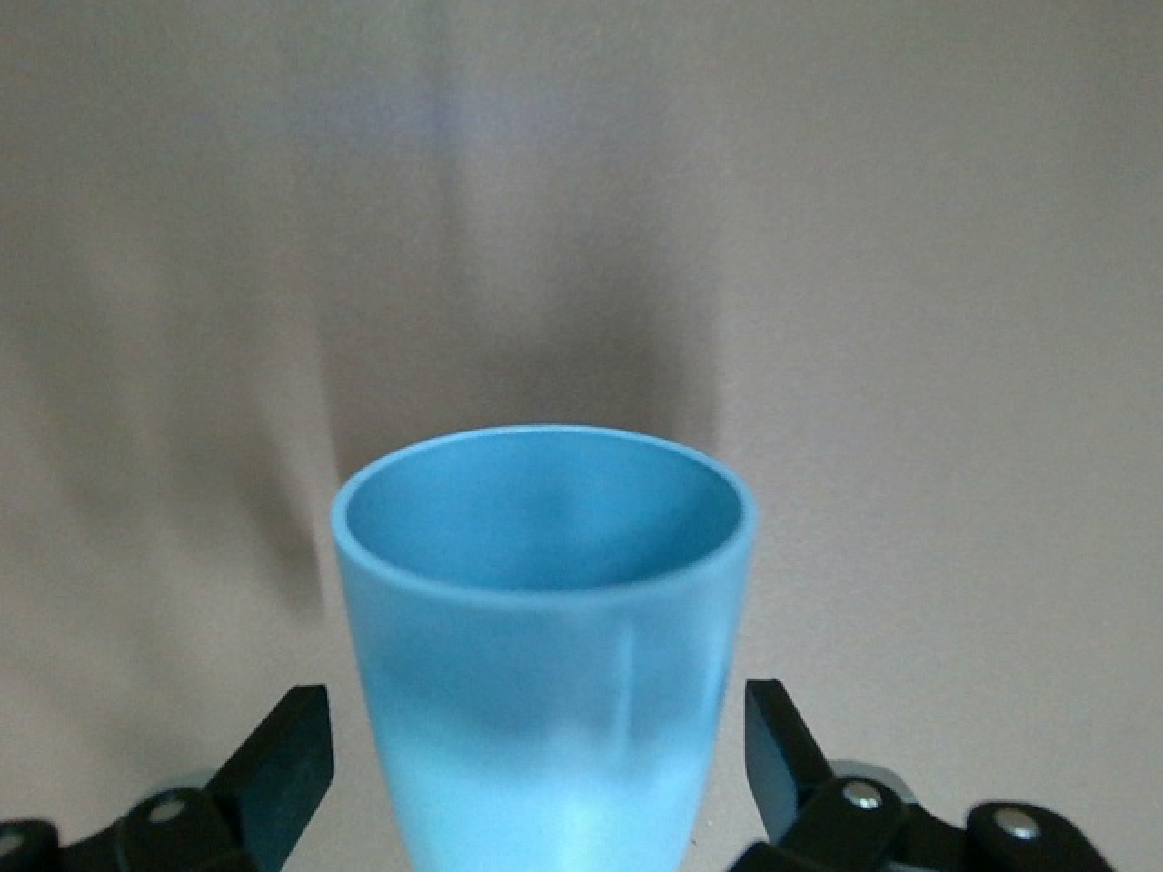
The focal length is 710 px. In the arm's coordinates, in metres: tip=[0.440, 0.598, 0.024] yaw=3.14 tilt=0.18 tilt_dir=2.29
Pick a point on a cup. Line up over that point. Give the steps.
Cup: at (546, 636)
Spot straight below the gripper: (539, 694)
Offset right in the image ≈ -0.001 m
Offset up in the image ≈ 0.042 m
Image right, in the arm's axes = (cos(yaw), sin(yaw)) = (cos(3.14), sin(3.14)) = (-1.000, 0.002)
Image up, in the arm's axes = (-sin(yaw), cos(yaw)) = (-0.002, -1.000)
Move = offset right × image right + offset up × image up = -0.001 × (-1.000, 0.002) + 0.042 × (-0.002, -1.000) = (0.001, -0.042) m
Target = tip + move = (0.440, 0.598) + (0.001, -0.042) = (0.441, 0.556) m
Distance to move = √(0.001² + (-0.042)²) = 0.042 m
Lined up before moving (within 0.02 m)? 0.042 ≥ 0.02, so no
